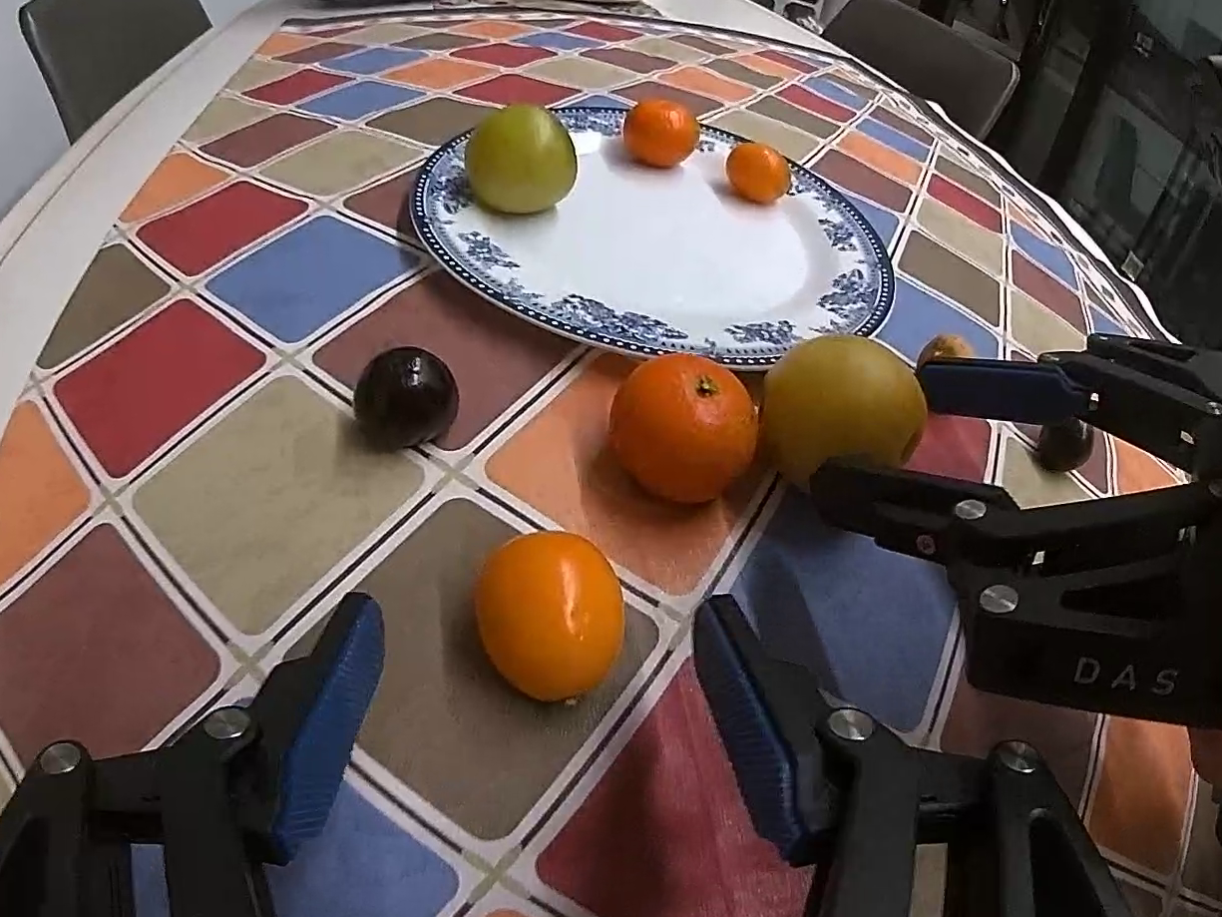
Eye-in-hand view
Along the camera's depth axis, the plate @ column 744, row 349 relative to the persimmon is farther.
The persimmon sits, compared with the plate @ column 744, row 349, to the left in the photo.
Vertical direction of the persimmon from the plate @ column 744, row 349 in the frame: down
